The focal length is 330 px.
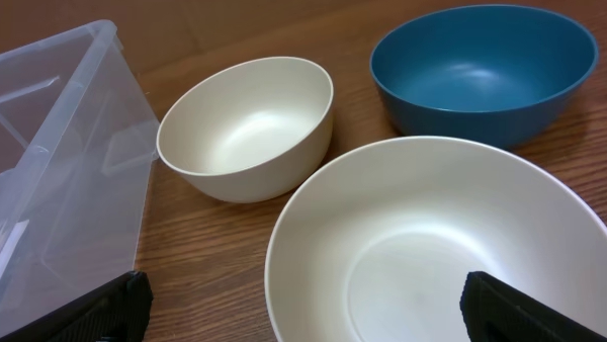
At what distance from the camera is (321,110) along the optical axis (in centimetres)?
33.2

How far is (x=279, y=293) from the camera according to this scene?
189 mm

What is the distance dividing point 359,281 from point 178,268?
15.3 centimetres

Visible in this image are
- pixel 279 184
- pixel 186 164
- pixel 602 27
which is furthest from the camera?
pixel 602 27

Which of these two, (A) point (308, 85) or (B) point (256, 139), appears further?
(B) point (256, 139)

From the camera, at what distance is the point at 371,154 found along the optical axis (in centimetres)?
23.3

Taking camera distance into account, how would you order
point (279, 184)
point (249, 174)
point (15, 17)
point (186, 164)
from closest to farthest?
point (249, 174)
point (279, 184)
point (186, 164)
point (15, 17)

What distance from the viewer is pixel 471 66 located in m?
0.345

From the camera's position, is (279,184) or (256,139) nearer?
(279,184)

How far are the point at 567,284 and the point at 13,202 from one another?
0.302 meters

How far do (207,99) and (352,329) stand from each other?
0.863ft

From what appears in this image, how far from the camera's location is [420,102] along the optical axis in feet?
1.111

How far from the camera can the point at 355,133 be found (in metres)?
0.340

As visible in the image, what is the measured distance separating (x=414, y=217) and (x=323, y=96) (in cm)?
14.3

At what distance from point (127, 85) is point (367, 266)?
1.030 ft

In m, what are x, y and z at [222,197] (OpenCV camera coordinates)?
(-0.071, 0.023, 0.284)

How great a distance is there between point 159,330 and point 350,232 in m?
0.161

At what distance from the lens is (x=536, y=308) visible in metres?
0.069

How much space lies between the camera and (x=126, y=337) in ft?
0.276

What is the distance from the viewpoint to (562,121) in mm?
284

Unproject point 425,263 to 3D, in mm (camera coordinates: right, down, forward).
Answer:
(84, 64, 227)

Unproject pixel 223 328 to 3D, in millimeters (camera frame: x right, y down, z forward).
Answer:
(-58, 113, 233)

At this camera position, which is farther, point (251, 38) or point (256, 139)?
point (251, 38)
